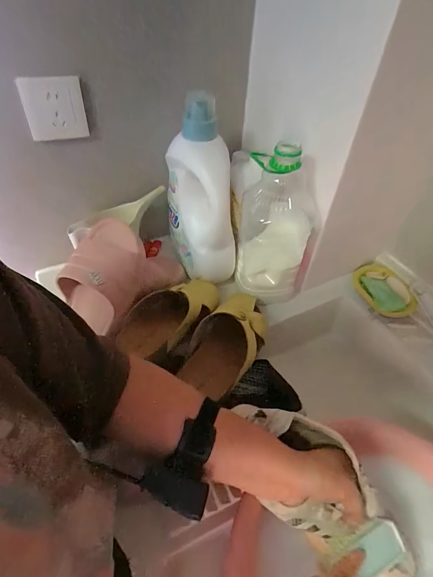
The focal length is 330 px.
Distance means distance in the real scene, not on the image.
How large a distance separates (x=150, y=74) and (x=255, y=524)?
0.601 m

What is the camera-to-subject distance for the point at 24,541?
175 millimetres

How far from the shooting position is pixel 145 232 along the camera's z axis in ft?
2.380

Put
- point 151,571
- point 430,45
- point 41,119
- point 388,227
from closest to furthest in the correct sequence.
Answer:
point 151,571, point 430,45, point 41,119, point 388,227

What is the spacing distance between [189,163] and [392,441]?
51.6 cm

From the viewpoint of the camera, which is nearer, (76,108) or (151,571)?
(151,571)

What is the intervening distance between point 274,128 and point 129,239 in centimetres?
29.3

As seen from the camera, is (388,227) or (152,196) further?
(388,227)

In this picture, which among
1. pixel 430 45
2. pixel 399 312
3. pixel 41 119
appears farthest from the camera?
pixel 399 312

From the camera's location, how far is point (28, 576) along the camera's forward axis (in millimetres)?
168

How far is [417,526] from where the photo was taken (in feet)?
1.400

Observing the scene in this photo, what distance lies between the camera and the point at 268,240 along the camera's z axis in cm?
57.4

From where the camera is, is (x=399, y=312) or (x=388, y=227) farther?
(x=388, y=227)

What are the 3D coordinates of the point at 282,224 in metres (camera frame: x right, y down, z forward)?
(0.110, -0.107, 0.545)

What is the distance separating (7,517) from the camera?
0.569 feet

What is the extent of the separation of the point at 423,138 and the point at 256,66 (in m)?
0.479

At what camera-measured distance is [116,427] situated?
325 millimetres

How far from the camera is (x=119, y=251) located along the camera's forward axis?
1.824ft

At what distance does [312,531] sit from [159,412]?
0.219 meters

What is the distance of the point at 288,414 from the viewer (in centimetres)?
40.4

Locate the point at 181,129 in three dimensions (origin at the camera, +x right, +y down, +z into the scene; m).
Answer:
(-0.061, -0.275, 0.567)

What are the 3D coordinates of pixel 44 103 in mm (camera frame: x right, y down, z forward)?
(-255, -275, 487)

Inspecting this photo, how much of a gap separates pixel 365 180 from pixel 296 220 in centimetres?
30.8
